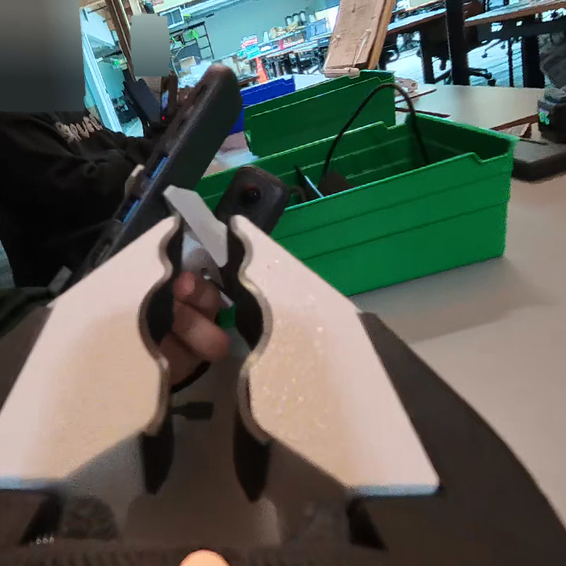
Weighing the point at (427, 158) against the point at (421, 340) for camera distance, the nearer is the point at (421, 340).
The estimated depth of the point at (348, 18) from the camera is 1230 mm.
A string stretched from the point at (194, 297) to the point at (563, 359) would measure 229 mm.
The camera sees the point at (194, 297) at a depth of 262 mm.
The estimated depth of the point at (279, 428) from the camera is 73 mm.
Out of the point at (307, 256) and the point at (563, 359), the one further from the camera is the point at (307, 256).
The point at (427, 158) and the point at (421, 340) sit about 257 mm from each other.
